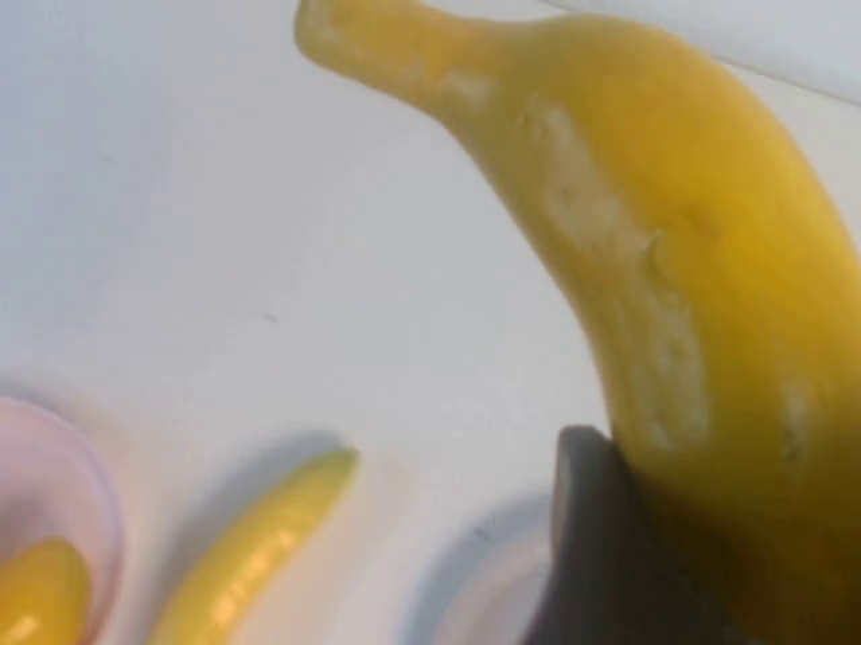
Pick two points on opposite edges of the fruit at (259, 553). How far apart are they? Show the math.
True span ≈ 3.2 cm
Edges: (229, 529), (279, 569)
Span in pixels = √((279 − 229)² + (569 − 529)²) = 64 px
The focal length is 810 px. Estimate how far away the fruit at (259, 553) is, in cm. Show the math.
Distance = focal length × true span ÷ span in pixels = 810 × 3.2 ÷ 64 = 40.5 cm
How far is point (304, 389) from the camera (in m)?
0.452
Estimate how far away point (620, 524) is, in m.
0.089
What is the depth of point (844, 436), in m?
0.088
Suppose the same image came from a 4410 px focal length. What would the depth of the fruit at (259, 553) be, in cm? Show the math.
Distance = focal length × true span ÷ span in pixels = 4410 × 3.2 ÷ 64 = 220.5 cm
